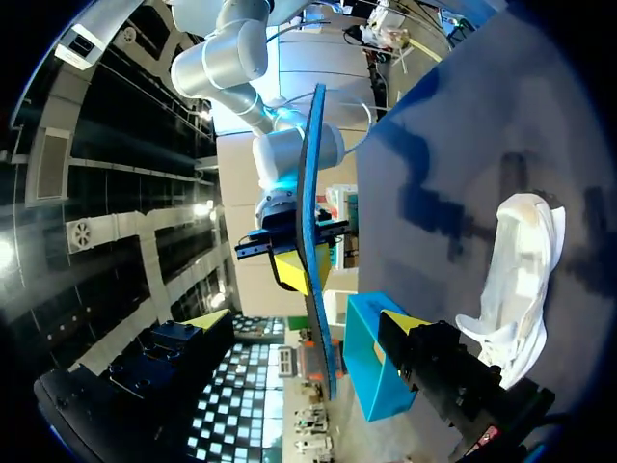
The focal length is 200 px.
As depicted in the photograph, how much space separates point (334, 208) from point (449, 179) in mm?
1463

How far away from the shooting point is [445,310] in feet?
1.164

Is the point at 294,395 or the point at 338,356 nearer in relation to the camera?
the point at 338,356

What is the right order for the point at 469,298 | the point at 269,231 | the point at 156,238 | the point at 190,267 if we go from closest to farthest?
the point at 269,231 < the point at 469,298 < the point at 156,238 < the point at 190,267

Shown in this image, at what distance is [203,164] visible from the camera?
247.28 inches

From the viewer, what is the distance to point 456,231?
1.092 feet

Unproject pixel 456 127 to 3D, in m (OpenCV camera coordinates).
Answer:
(0.299, -0.217, 0.282)

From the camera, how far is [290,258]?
0.165 metres

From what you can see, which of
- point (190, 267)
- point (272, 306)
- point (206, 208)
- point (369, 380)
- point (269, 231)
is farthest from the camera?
point (206, 208)

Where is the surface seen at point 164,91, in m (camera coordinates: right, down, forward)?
(-4.418, -4.508, 3.906)

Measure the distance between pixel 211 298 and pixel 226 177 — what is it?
7.306 meters

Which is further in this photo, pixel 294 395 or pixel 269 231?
pixel 294 395

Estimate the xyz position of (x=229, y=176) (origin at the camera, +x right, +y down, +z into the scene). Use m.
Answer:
(-0.832, -0.654, 2.033)

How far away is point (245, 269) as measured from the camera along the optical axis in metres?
2.473

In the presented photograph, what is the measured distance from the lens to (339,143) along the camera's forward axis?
35.5cm

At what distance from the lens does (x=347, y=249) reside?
6.007ft

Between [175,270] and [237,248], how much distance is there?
286.13 inches

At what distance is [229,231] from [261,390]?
6110mm

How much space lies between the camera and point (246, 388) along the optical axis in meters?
5.345

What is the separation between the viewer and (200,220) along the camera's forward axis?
22.944 feet

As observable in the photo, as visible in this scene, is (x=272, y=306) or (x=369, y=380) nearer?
(x=369, y=380)

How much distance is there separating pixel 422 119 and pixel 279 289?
2498 mm

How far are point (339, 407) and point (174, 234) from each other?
7241mm
